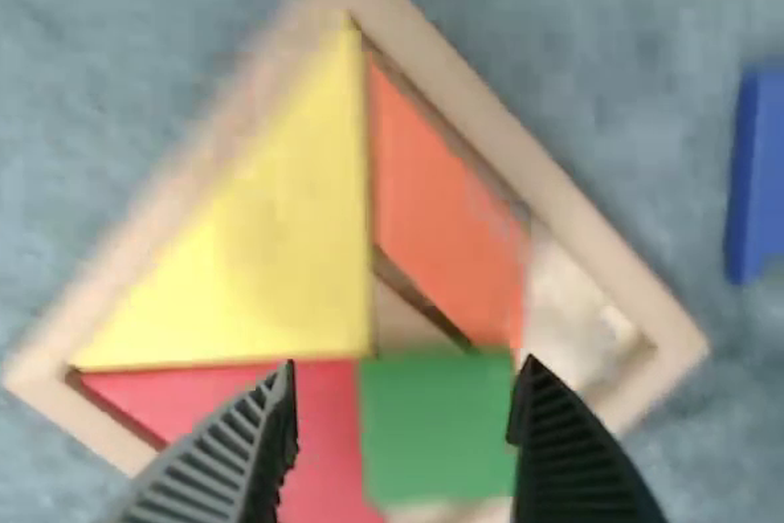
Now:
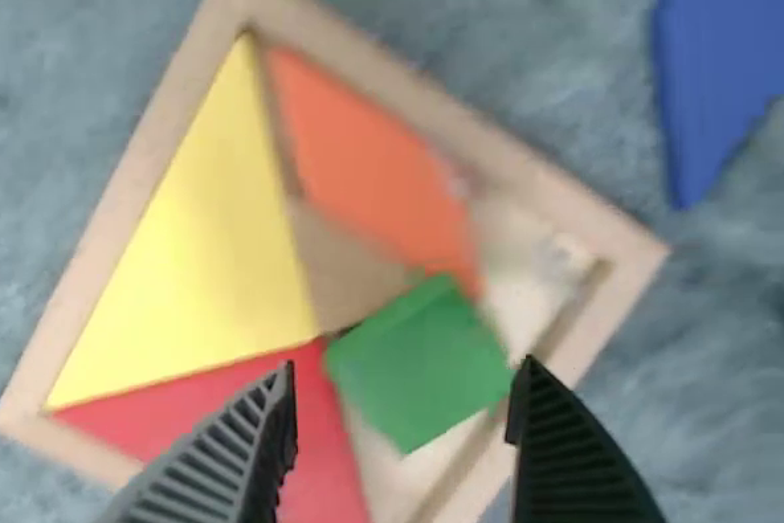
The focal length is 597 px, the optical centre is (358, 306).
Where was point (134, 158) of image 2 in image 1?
[210, 131]
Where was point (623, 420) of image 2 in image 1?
hidden
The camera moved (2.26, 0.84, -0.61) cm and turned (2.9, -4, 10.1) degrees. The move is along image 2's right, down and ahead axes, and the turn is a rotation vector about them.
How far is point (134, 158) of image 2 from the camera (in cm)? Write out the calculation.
In image 1: (210, 131)
Lens distortion: small
Corrected for the turn = (210, 131) rotated by (-2.9, 4, -10.1) degrees = (230, 190)
Shift in x = 230 - 134 = 96 px
Pixels from centre = 230 - 358 = -128 px
Depth = (focal length * move right - pixels from centre * move ahead) / shift = (597 * 2.26 - (-128) * (-0.61)) / 96 = (1349.22 - 78.08) / 96 = 1271.14 / 96 = 13.2 cm
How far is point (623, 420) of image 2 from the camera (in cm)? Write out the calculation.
In image 1: hidden, so can't triangulate
Depth by eye ≈ 16.6 cm
